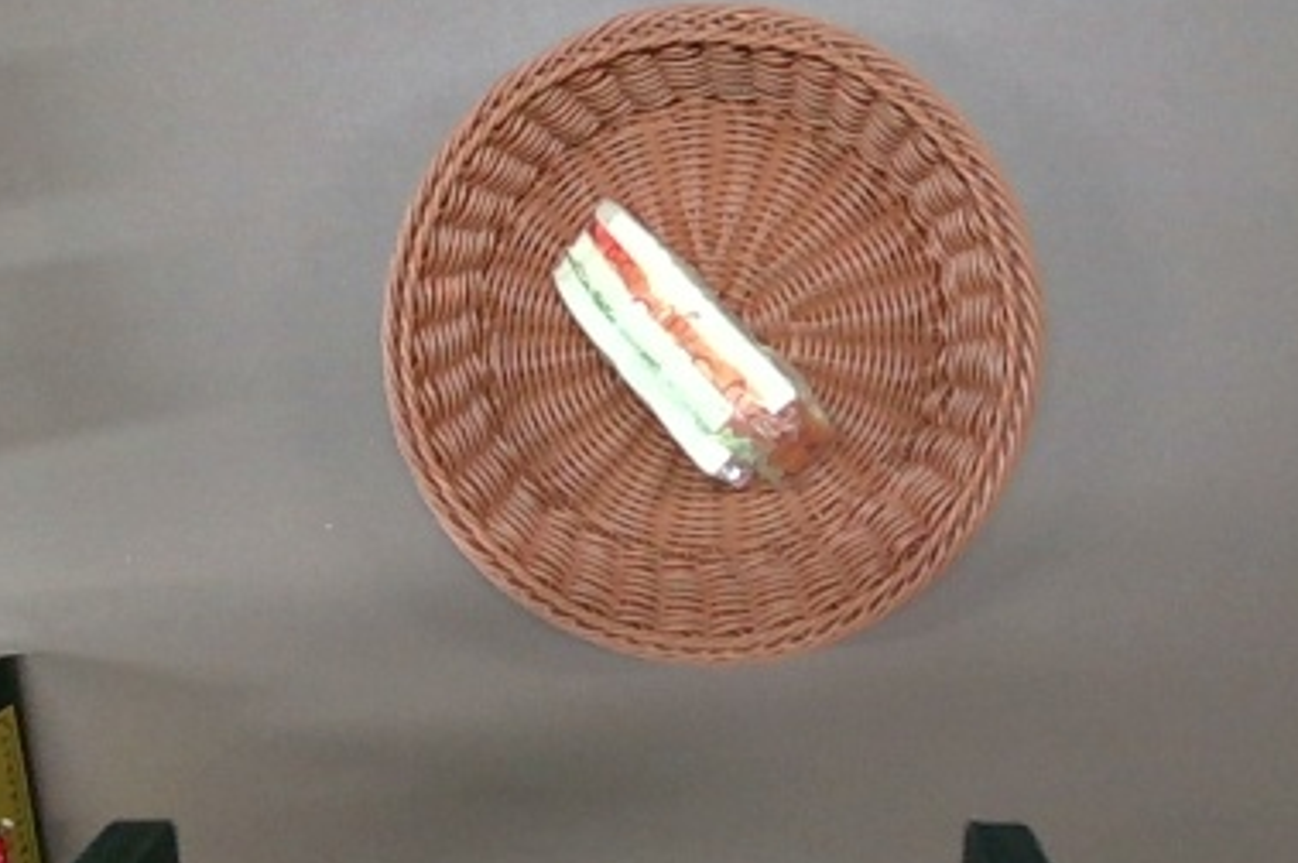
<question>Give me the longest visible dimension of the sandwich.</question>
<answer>143 millimeters</answer>
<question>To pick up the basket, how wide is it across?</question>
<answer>294 millimeters</answer>
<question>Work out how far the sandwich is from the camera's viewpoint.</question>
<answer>566 millimeters</answer>
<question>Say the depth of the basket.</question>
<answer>633 millimeters</answer>
